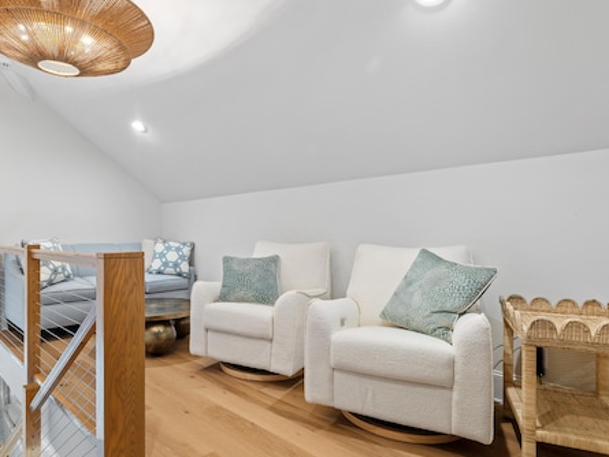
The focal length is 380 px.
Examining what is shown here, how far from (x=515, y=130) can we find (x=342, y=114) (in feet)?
3.12

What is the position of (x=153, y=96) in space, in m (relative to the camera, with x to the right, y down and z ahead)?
(-1.24, -1.08, 2.97)

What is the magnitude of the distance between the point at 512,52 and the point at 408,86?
49 centimetres

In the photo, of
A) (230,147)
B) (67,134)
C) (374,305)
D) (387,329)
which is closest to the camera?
(387,329)

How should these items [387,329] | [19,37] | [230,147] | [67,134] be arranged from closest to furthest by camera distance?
[19,37] < [387,329] < [230,147] < [67,134]

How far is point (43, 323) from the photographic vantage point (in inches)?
119

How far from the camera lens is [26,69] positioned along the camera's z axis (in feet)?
10.4

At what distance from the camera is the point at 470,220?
8.07ft

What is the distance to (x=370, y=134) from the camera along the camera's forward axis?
258cm

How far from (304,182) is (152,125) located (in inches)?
59.2

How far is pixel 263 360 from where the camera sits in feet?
7.77

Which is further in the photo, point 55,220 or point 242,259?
point 55,220

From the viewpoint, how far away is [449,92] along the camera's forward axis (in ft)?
7.09

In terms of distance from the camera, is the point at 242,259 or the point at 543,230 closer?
the point at 543,230

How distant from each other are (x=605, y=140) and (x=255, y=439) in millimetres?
2206

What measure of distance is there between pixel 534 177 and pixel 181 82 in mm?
2343

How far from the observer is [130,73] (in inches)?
109

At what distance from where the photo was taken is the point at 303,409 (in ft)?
6.95

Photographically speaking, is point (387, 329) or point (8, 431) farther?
point (8, 431)

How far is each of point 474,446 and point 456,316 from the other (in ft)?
1.91

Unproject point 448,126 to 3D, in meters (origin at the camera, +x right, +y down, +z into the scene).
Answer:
(0.80, -0.58, 2.33)

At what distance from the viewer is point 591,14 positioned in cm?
167

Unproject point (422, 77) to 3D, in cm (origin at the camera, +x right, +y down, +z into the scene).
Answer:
(60, -80, 213)
